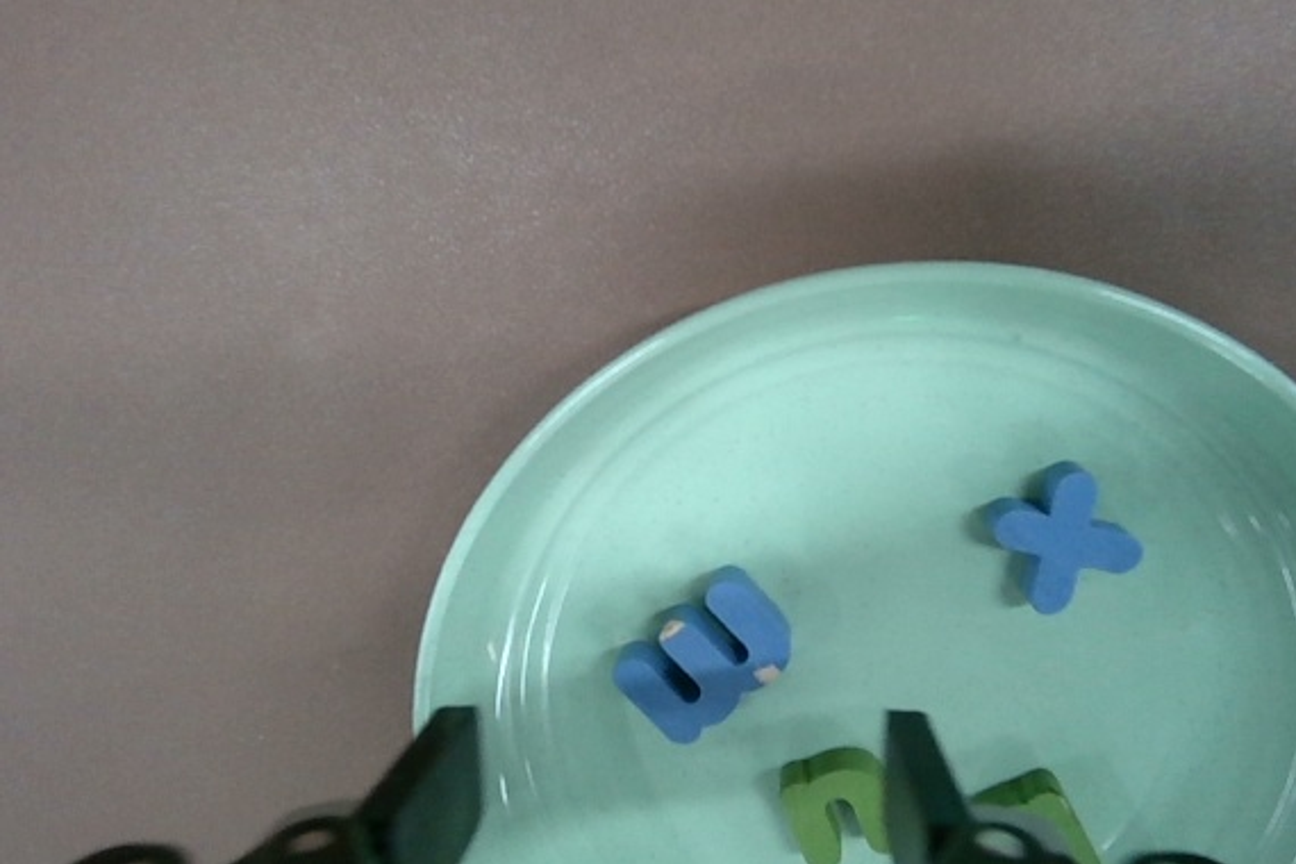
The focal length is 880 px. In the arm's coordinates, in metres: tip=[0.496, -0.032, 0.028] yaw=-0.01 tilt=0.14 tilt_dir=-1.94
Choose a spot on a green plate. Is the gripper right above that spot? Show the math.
Green plate: at (1235, 699)
Going straight down, the gripper lands at: (692, 706)
Error right in the image ≈ 0.116 m
Error up in the image ≈ 0.001 m
Image right, in the arm's axes = (cos(yaw), sin(yaw)) = (cos(-0.01), sin(-0.01)) = (1.000, -0.010)
Image up, in the arm's axes = (-sin(yaw), cos(yaw)) = (0.010, 1.000)
Move = error right * image right + error up * image up = 0.116 * (1.000, -0.010) + 0.001 * (0.010, 1.000) = (0.116, 0.000) m
New position = tip + move = (0.496, -0.032) + (0.116, 0.000) = (0.612, -0.032) m
Length of the move = sqrt(0.116^2 + 0.000^2) = 0.116 m
Lined up (within 0.02 m)? 0.116 >= 0.02, so no
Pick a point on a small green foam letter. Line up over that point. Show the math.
Small green foam letter: at (846, 774)
Going straight down, the gripper lands at: (692, 706)
Error right in the image ≈ 0.033 m
Error up in the image ≈ -0.016 m
Image right, in the arm's axes = (cos(yaw), sin(yaw)) = (cos(-0.01), sin(-0.01)) = (1.000, -0.010)
Image up, in the arm's axes = (-sin(yaw), cos(yaw)) = (0.010, 1.000)
Move = error right * image right + error up * image up = 0.033 * (1.000, -0.010) + (-0.016) * (0.010, 1.000) = (0.033, -0.016) m
New position = tip + move = (0.496, -0.032) + (0.033, -0.016) = (0.529, -0.048) m
Length of the move = sqrt(0.033^2 + (-0.016)^2) = 0.037 m
Lined up before moving (within 0.02 m)? 0.037 >= 0.02, so no
